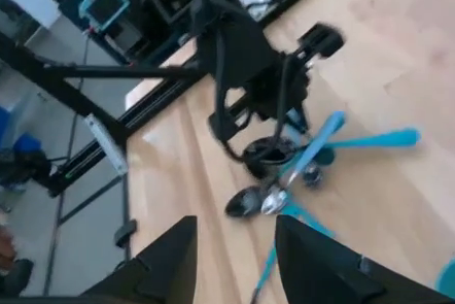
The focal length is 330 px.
- Which way should the pale blue handle at x=399, y=138 slide to get closer to the centre of the photo, left or right?
- left
- If a marble started at the pale blue handle at x=399, y=138 and rolled straight toward the right edge of the photo, would it cross the photo's centre line?
- no
